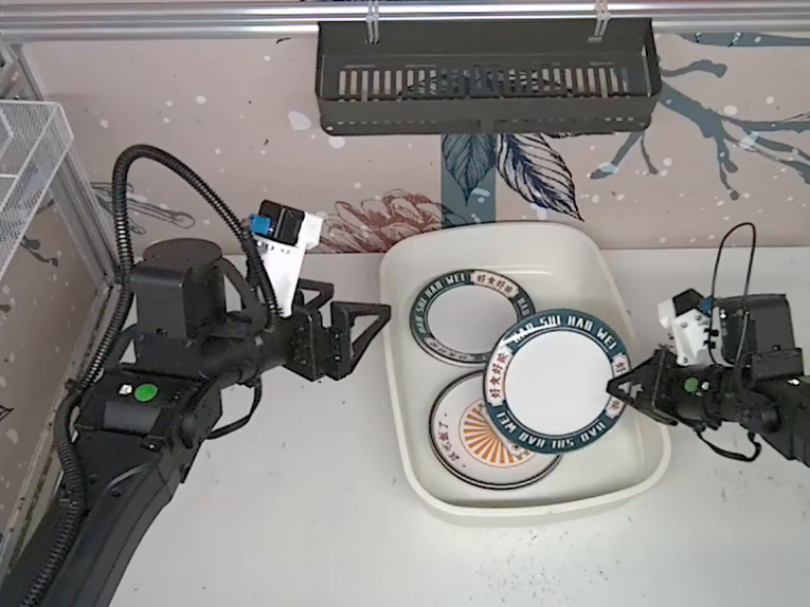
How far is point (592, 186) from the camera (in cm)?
118.5
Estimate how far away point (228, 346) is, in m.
0.62
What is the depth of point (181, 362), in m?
0.57
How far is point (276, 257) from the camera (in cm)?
64.7
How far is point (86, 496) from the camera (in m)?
0.48
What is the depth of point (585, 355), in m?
0.93
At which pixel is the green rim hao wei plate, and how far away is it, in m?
(457, 313), 1.159 m
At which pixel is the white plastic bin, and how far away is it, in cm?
(506, 344), 95.9 cm
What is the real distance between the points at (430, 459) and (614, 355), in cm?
26.9
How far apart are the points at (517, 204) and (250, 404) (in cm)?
65.6
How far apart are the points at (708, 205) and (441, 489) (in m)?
0.63
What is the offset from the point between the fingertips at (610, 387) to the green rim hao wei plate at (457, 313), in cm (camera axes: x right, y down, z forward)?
-17.1, -9.1, 25.8
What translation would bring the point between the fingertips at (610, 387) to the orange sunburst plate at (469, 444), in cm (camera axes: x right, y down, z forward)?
-16.1, 8.2, 9.6
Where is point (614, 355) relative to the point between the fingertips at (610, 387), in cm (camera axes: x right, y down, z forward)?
0.7, -3.7, 0.9
